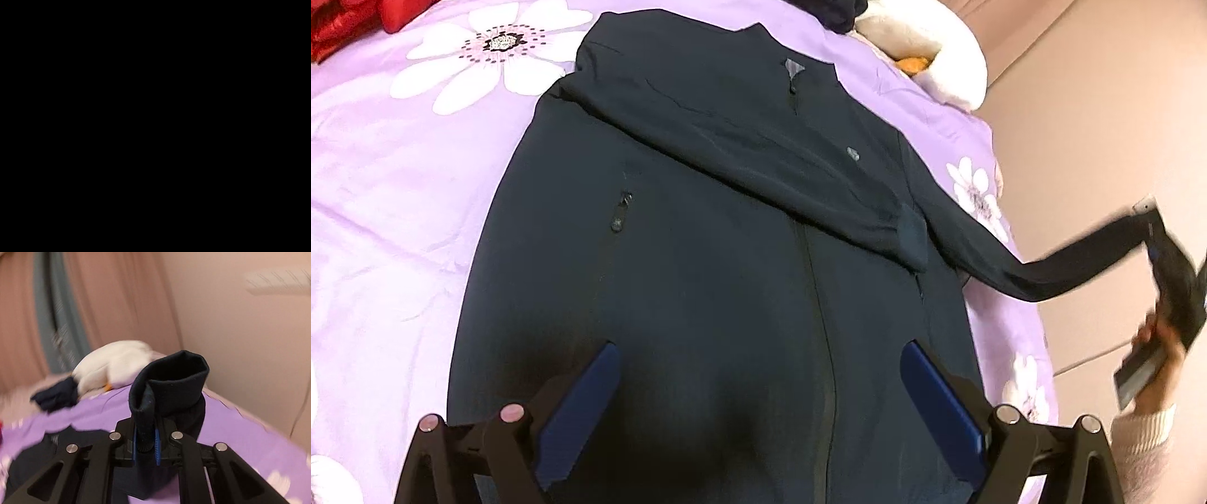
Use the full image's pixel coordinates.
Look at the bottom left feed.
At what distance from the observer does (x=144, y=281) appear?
1.200 m

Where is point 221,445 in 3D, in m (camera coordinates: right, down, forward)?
(0.036, 0.037, 0.067)

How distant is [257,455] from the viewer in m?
0.266

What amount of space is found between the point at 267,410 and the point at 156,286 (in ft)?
4.756

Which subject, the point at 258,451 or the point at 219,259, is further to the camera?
the point at 219,259

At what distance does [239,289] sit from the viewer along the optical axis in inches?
23.27

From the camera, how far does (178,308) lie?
128.7cm

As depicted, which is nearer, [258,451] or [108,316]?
[258,451]

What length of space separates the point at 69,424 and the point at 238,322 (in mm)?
1099

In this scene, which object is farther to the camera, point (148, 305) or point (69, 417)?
point (148, 305)

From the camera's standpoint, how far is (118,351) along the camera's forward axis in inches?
30.16

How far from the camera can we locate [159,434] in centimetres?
8.2

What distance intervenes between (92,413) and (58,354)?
0.906 metres

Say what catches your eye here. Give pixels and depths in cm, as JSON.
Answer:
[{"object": "wall", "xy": [241, 336], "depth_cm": 74.4}]

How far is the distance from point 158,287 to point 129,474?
1519 mm

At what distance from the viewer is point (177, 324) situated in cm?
143.7

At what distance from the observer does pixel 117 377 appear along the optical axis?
707 millimetres

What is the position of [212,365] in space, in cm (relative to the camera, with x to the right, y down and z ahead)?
(48.6, -10.4, 116.0)
